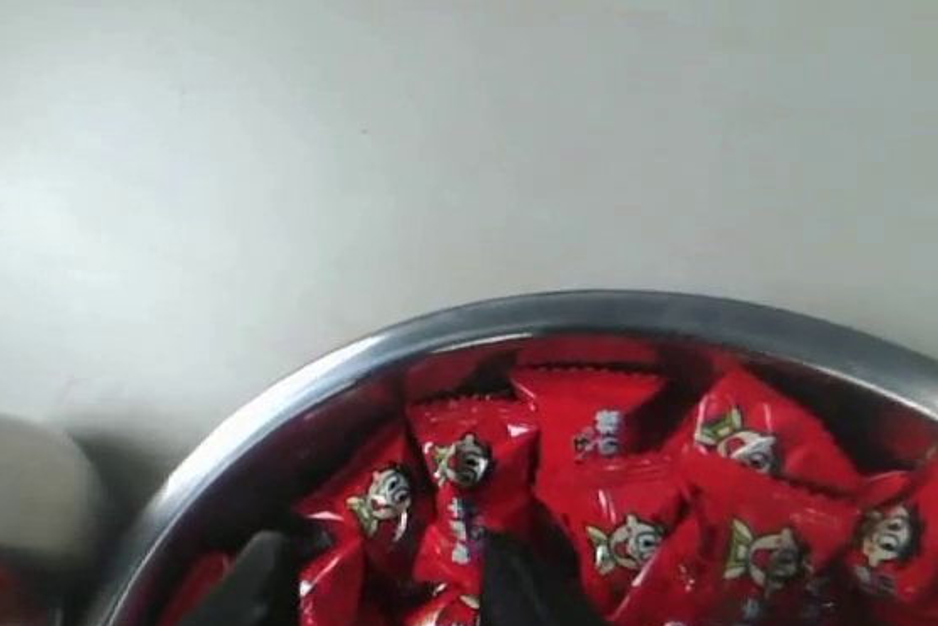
1. Quick check: fingertips to the steel bowl seen at (873, 388), along the approach axis, how far? Roughly is fine. Write numbers in words.
Two centimetres.
2. so is the steel bowl seen at (873, 388) left of the tool tip or what
No.
